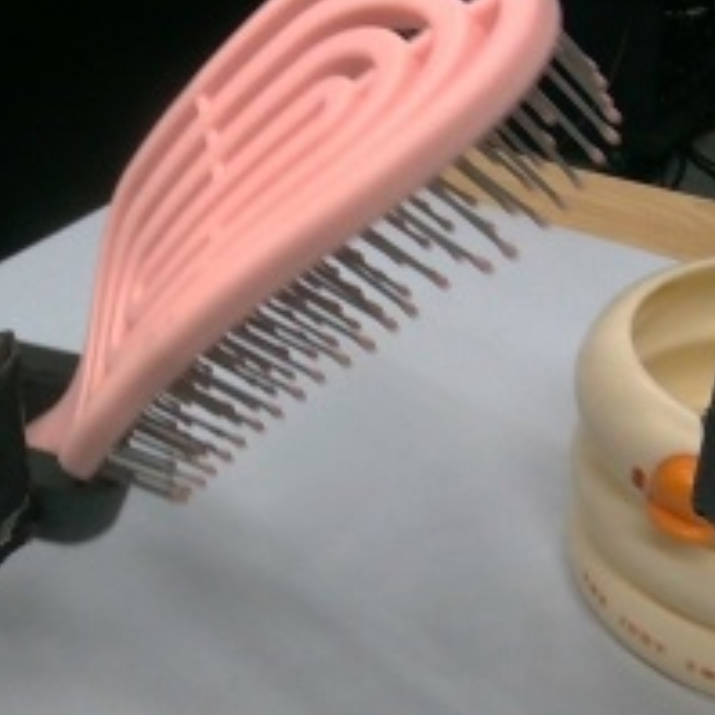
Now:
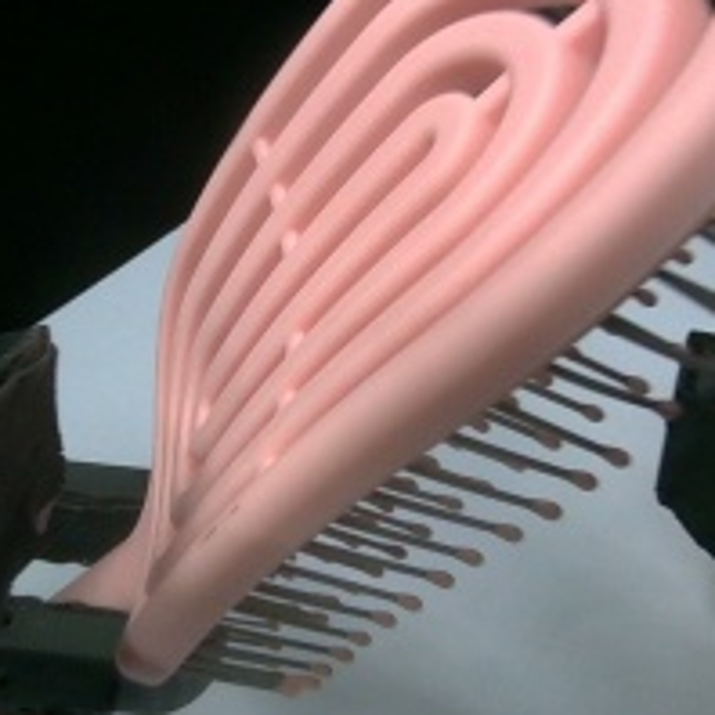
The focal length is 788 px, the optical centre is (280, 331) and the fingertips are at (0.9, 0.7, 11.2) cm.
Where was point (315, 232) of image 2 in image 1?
[237, 164]
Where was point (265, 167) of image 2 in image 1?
[204, 116]
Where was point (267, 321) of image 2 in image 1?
[195, 224]
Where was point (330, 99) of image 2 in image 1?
[258, 72]
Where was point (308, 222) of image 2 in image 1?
[232, 157]
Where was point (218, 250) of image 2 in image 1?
[162, 174]
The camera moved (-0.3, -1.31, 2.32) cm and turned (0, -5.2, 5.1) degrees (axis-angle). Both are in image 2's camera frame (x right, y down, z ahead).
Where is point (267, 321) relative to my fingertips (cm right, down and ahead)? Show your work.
Match in image 1: (195, 224)
Lens distortion: small
Without the rotation = (195, 224) rotated by (0, 5.2, -5.1) degrees = (258, 229)
Disparity in y = 229 - 321 = -92 px
Pixels from centre = 229 - 331 = -102 px
Depth = (focal length · move down - pixels from centre · move ahead) / disparity = (788 · (-1.31) - (-102) · 2.32) / (-92) = (-1032.28 - (-236.64)) / (-92) = -795.64 / (-92) = 8.6 cm
Right of the camera = (x - centre x) · depth / focal length = (267 - 280) · 8.6 / 788 = -0.1 cm
Down from the camera = (y - centre y) · depth / focal length = (321 - 331) · 8.6 / 788 = -0.1 cm
Offset = (right, down, depth) - fingertips = (-0.1, -0.1, 8.6) - (0.9, 0.7, 11.2) = (-1.0, -0.8, -2.6) cm
If I closed now, would that point be between the fingertips? maybe
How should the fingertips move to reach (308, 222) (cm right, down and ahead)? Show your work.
Match in image 1: (232, 157)
Lens distortion: small
Without the rotation = (232, 157) rotated by (0, 5.2, -5.1) degrees = (288, 159)
Disparity in y = 159 - 222 = -63 px
Pixels from centre = 159 - 331 = -172 px
Depth = (focal length · move down - pixels from centre · move ahead) / disparity = (788 · (-1.31) - (-172) · 2.32) / (-63) = (-1032.28 - (-399.04)) / (-63) = -633.24 / (-63) = 10.1 cm
Right of the camera = (x - centre x) · depth / focal length = (308 - 280) · 10.1 / 788 = 0.4 cm
Down from the camera = (y - centre y) · depth / focal length = (222 - 331) · 10.1 / 788 = -1.4 cm
Offset = (right, down, depth) - fingertips = (0.4, -1.4, 10.1) - (0.9, 0.7, 11.2) = (-0.5, -2.1, -1.1) cm
If I closed now, would that point be between the fingertips? no
